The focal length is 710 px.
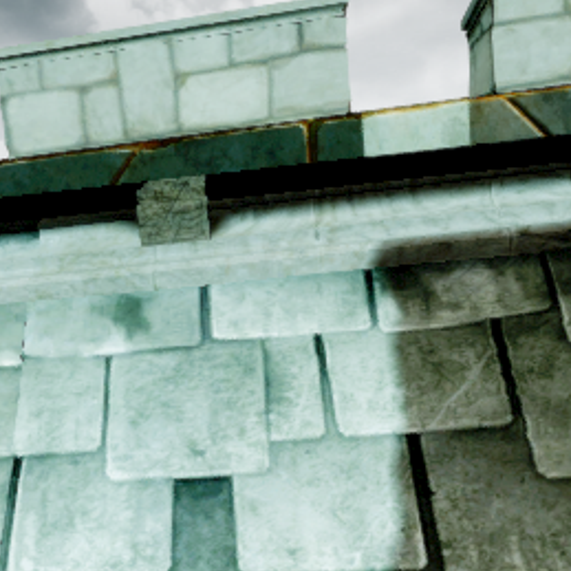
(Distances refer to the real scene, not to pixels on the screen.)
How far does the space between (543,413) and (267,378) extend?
2.34 feet

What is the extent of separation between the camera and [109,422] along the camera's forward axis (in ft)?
6.37

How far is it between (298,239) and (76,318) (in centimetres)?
74

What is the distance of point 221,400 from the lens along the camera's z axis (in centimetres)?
198

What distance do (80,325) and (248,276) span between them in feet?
1.77

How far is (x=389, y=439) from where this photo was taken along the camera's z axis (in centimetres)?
191

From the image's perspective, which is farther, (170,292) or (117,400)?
(170,292)

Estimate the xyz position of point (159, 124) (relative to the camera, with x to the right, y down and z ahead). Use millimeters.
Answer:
(-939, -1144, 5187)

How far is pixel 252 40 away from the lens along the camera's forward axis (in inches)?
204

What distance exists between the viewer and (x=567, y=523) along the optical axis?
5.80ft

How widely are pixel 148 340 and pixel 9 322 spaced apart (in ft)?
1.53

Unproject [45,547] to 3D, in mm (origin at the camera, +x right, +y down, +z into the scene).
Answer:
(-637, 696, 1728)

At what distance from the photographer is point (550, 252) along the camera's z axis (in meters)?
2.20

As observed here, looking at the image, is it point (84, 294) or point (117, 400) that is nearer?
point (117, 400)

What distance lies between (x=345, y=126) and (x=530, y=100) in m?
0.52

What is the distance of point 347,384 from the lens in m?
2.00

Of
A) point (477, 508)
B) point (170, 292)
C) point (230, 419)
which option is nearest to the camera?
point (477, 508)

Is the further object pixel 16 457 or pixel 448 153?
pixel 448 153

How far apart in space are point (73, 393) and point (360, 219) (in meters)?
1.05

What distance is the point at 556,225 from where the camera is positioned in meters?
2.23

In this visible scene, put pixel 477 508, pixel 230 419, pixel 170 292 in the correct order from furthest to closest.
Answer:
1. pixel 170 292
2. pixel 230 419
3. pixel 477 508

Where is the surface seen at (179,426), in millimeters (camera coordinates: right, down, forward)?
(-302, 398, 1930)

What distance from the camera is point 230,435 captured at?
1910mm
